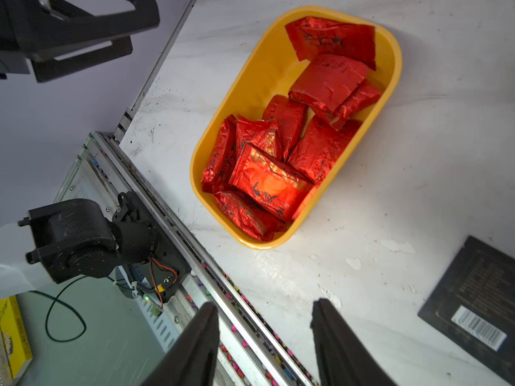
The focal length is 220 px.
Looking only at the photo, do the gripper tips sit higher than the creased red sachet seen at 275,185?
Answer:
no
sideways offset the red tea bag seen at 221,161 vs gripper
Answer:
5.5 cm left
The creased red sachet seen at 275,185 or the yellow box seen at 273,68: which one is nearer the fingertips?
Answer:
the creased red sachet
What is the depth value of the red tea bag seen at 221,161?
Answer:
about 27.1 cm
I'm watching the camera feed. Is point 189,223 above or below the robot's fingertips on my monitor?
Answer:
above
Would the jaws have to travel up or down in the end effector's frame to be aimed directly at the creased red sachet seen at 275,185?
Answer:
down
